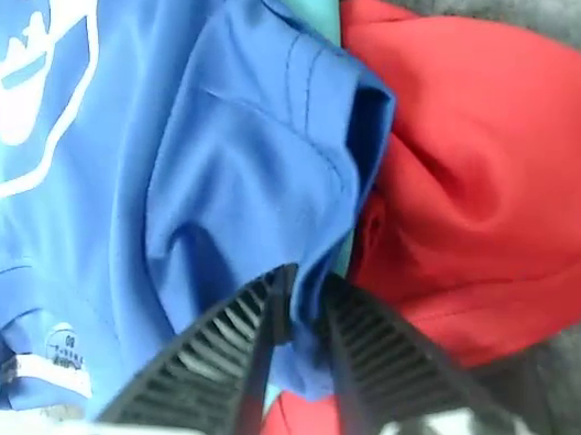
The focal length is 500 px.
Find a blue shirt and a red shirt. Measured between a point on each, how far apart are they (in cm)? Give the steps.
Blue shirt: pixel (201, 151), depth ≈ 12.0 cm
Red shirt: pixel (497, 182), depth ≈ 10.5 cm
Difference across the image ≈ 6.7 cm
Depth difference = 12.0 - 10.5 = 1.5 cm
Straight-line distance = sqrt(difference across the image^2 + depth difference^2) = sqrt(6.7^2 + 1.5^2) = 6.9 cm
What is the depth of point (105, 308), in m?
0.164
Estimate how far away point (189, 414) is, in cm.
8.0
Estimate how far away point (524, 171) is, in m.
0.105
